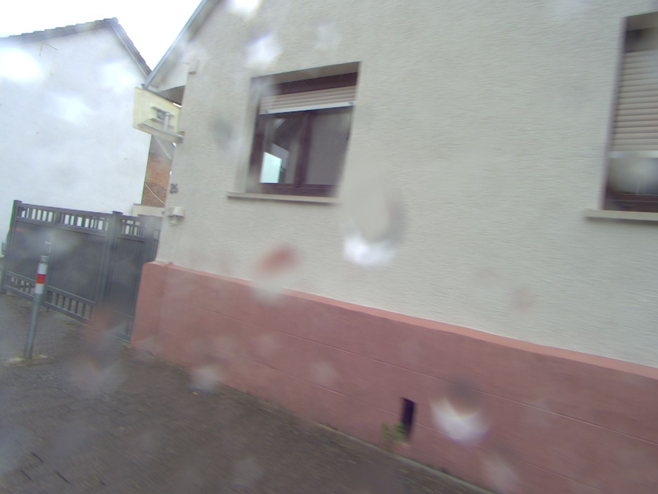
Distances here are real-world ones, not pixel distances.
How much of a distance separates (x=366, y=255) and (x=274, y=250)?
1076 mm

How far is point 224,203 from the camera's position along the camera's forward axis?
4.75m

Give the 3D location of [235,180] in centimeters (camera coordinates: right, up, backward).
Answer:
(-108, 73, -472)

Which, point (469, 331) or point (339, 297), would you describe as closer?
point (469, 331)

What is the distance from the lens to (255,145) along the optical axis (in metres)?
4.89

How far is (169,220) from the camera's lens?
1568 cm

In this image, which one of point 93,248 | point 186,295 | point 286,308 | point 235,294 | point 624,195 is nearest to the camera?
point 624,195

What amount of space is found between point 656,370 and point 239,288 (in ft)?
11.5

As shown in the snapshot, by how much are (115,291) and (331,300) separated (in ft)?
11.6

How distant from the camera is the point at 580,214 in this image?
2.80 metres

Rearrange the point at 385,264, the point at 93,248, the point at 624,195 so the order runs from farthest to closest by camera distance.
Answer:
1. the point at 93,248
2. the point at 385,264
3. the point at 624,195

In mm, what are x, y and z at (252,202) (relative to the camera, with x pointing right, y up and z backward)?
(-844, 471, -4505)

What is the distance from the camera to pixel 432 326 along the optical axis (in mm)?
3243

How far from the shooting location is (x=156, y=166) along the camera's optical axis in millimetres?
19749

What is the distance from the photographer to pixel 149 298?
515cm

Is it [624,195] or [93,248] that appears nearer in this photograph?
[624,195]

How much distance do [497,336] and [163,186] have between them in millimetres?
19891

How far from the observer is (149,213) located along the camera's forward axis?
16223 mm

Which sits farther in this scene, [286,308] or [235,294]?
[235,294]

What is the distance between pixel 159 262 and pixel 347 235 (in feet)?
28.5

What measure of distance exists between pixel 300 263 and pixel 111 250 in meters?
3.34

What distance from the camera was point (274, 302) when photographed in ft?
13.1

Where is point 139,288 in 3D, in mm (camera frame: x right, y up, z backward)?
(-2444, -515, -5257)
